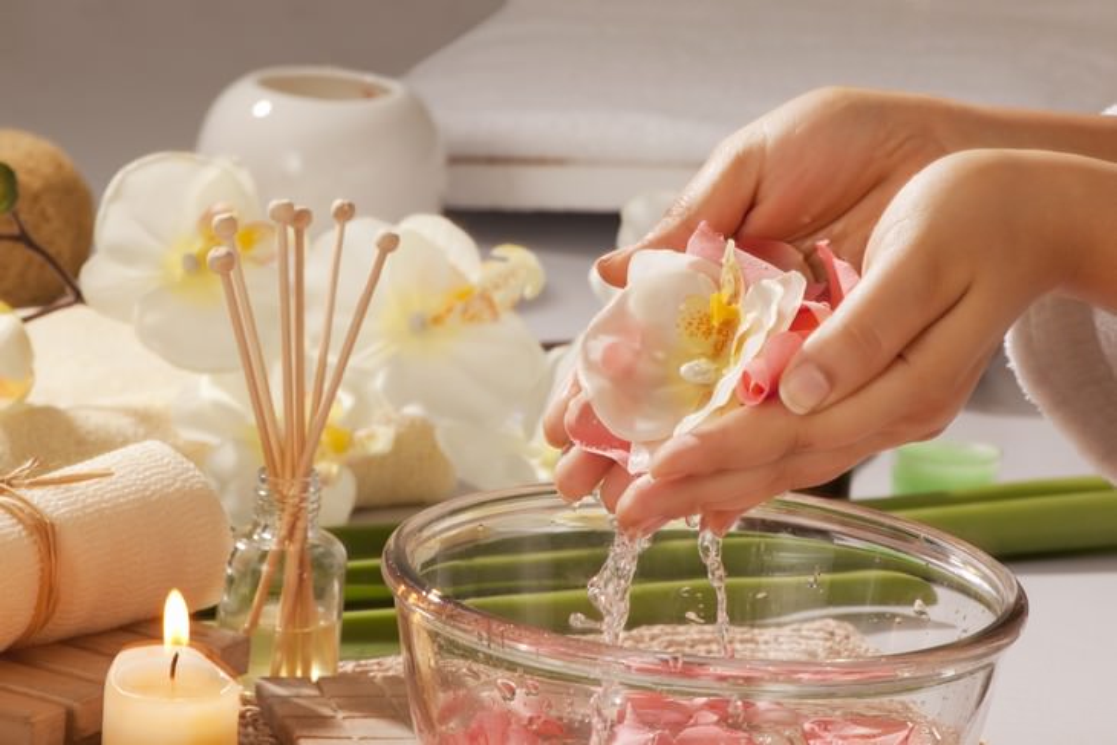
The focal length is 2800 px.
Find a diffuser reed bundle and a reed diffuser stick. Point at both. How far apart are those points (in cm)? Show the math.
Diffuser reed bundle: at (296, 412), depth ≈ 104.6 cm
Reed diffuser stick: at (283, 224), depth ≈ 102.9 cm
Difference across the image ≈ 6.9 cm
Depth difference = 104.6 - 102.9 = 1.7 cm
Straight-line distance = √(difference across the image² + depth difference²) = √(6.9² + 1.7²) = 7.1 cm
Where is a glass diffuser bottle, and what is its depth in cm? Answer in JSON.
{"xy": [286, 583], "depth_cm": 103.1}
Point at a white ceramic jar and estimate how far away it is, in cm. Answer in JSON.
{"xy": [329, 139], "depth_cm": 158.4}
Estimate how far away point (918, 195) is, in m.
0.870
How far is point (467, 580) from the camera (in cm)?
95.0
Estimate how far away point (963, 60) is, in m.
2.002
